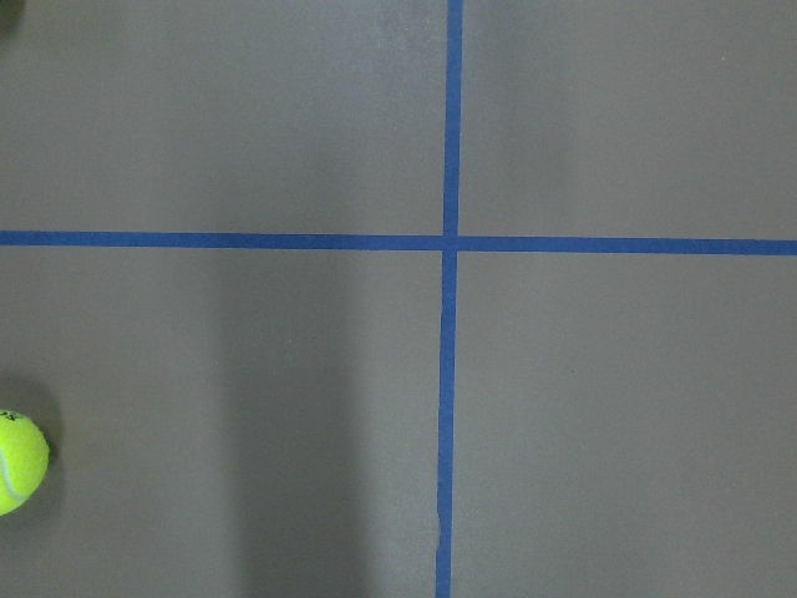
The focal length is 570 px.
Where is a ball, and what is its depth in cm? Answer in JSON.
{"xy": [23, 445], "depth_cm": 35.5}
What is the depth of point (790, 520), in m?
0.384
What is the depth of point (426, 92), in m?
0.386
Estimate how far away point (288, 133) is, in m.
0.390
